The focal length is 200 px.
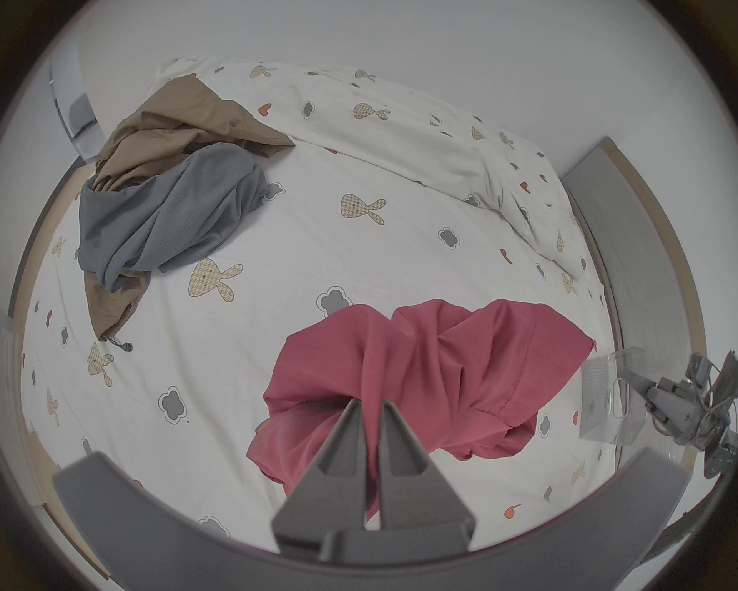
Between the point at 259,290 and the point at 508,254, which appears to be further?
the point at 508,254

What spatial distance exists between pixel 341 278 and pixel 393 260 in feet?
0.29

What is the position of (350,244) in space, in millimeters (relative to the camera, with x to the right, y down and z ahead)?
(-28, -79, 301)

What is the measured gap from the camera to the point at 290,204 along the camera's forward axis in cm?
30.3

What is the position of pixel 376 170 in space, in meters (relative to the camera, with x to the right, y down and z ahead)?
(0.017, -0.266, 0.378)

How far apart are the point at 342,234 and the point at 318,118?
333mm

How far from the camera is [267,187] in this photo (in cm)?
29.3

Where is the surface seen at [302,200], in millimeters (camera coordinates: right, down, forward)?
(-113, -163, 311)

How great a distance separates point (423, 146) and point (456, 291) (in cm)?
32.1

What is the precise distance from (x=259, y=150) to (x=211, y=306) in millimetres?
328

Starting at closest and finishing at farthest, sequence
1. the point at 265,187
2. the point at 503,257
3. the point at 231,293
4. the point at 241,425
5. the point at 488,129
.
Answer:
the point at 241,425 → the point at 231,293 → the point at 265,187 → the point at 503,257 → the point at 488,129

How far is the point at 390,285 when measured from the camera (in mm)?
293

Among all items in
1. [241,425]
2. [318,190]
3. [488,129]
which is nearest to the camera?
[241,425]

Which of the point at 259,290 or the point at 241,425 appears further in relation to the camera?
the point at 259,290

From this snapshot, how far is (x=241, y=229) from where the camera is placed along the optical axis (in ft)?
0.89

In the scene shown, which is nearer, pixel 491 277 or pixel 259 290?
pixel 259 290

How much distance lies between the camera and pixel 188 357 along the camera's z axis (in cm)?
19.5

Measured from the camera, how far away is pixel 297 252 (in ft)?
0.91

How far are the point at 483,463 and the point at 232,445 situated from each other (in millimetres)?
355

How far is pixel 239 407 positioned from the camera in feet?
0.64

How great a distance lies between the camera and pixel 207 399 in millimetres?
185

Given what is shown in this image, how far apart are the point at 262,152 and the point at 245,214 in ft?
0.60

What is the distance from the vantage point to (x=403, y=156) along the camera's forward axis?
0.37 m
